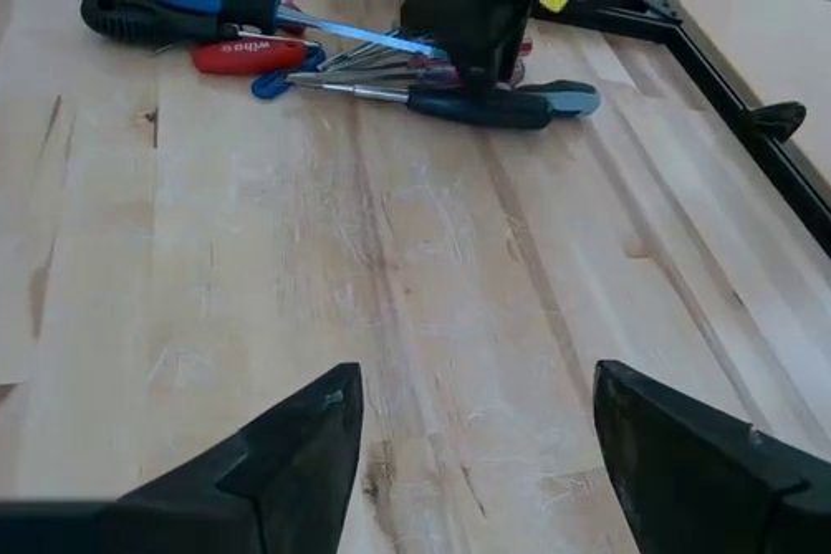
Along the camera's viewing axis, the handle at (497, 109) is 40.7 cm out.
For alignment with the handle at (497, 109), the direction of travel is right.
In the gripper frame, the handle at (497, 109)'s up/down displacement from the approach line is 4.3 cm up.
